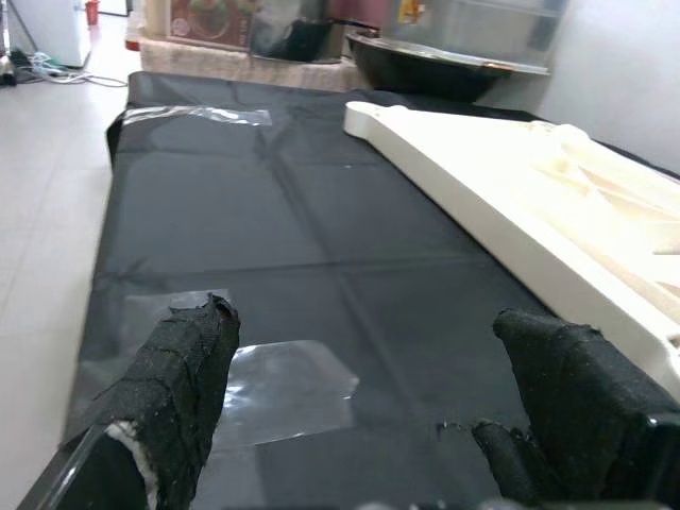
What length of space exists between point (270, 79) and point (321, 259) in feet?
2.802

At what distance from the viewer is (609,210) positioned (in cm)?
43.3

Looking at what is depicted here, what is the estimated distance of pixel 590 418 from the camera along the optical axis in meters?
0.071

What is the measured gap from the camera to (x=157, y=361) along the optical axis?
72mm

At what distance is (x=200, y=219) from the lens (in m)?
0.332

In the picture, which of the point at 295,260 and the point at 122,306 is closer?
the point at 122,306

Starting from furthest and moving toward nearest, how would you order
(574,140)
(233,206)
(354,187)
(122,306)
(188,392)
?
(574,140) > (354,187) > (233,206) > (122,306) > (188,392)

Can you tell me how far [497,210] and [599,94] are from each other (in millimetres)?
637

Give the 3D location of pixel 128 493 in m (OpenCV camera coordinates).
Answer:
(-0.030, 0.033, 0.061)

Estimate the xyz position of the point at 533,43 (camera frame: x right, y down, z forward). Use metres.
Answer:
(0.374, -0.424, 0.860)

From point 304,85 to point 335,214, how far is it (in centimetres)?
79.5

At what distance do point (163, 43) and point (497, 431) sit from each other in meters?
1.068

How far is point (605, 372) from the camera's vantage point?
0.070 metres

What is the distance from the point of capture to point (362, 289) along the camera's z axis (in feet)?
0.965

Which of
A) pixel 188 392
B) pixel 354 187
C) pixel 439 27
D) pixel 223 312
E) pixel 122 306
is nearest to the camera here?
pixel 188 392

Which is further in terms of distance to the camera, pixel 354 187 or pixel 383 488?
pixel 354 187

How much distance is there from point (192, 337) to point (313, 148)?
458 millimetres

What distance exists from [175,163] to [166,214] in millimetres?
99

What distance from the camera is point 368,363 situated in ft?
0.773

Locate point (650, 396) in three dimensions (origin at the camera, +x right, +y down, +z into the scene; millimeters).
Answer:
(44, 20, 63)

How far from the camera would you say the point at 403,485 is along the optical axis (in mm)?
180

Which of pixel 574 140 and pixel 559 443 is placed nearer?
pixel 559 443

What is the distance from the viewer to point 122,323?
23.0 cm
